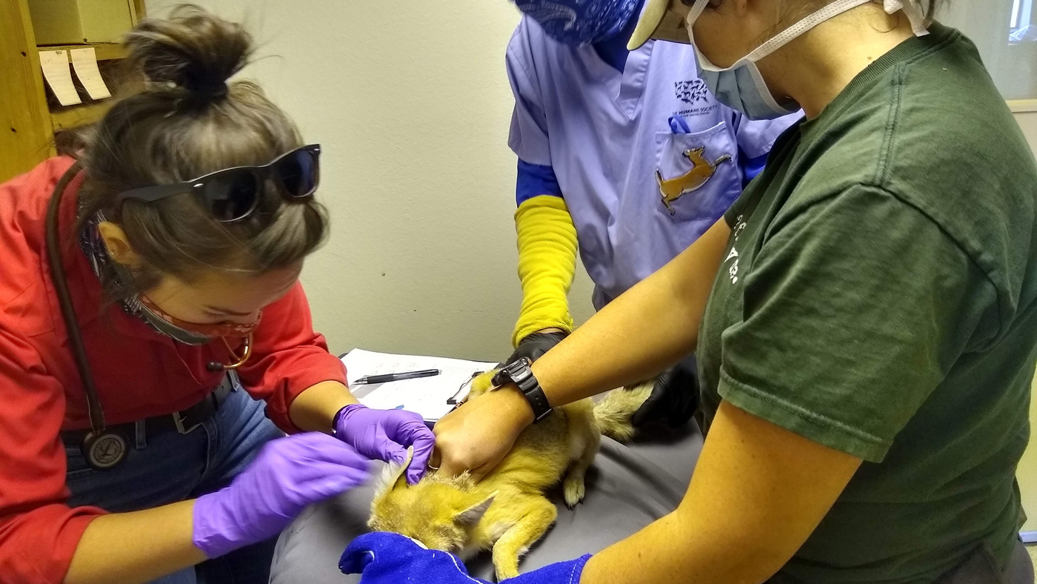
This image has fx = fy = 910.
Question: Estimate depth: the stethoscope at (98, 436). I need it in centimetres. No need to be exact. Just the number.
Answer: 105

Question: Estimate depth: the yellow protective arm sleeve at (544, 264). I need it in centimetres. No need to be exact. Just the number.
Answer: 128

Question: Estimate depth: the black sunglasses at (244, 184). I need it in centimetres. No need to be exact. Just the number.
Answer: 91

